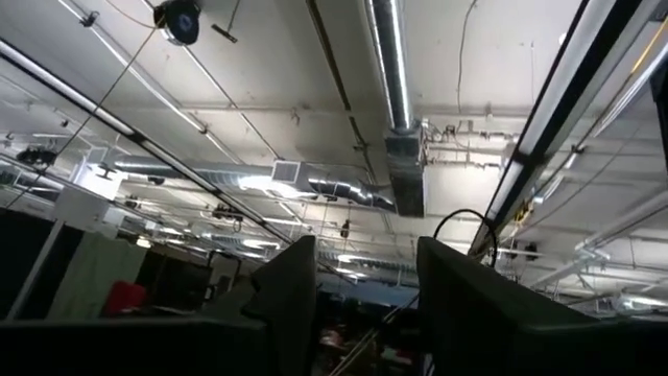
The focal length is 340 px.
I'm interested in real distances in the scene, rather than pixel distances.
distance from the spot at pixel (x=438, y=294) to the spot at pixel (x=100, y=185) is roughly 5.72 m
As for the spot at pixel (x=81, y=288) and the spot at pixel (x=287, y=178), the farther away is the spot at pixel (x=81, y=288).
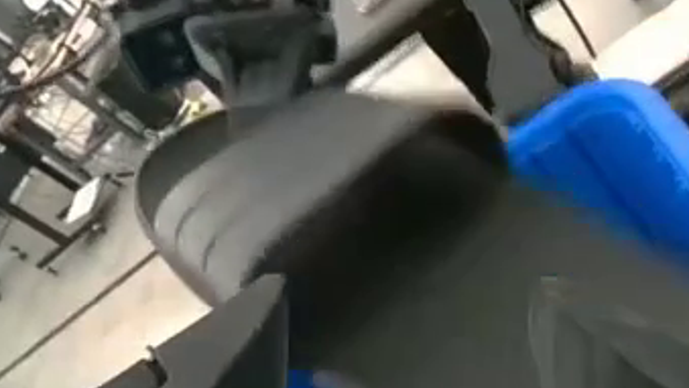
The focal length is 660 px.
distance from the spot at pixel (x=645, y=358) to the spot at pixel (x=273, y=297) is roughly 0.05 m
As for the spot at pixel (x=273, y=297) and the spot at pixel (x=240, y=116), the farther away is the spot at pixel (x=240, y=116).
